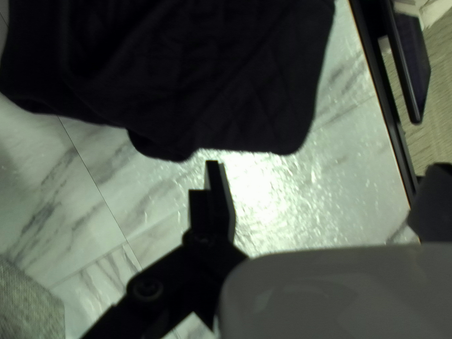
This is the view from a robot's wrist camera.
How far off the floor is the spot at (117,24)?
Its height is 0.088 meters.
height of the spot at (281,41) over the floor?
Its height is 0.091 meters.
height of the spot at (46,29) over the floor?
It's 0.070 meters up.
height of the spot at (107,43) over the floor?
It's 0.090 meters up.
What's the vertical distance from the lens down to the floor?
It's 0.291 meters up.
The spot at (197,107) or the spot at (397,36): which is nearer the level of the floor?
The spot at (397,36) is lower.
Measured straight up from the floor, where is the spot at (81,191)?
Its height is 0.000 meters.
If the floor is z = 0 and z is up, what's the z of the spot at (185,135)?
Its height is 0.092 meters.
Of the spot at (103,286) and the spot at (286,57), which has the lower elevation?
The spot at (103,286) is lower.
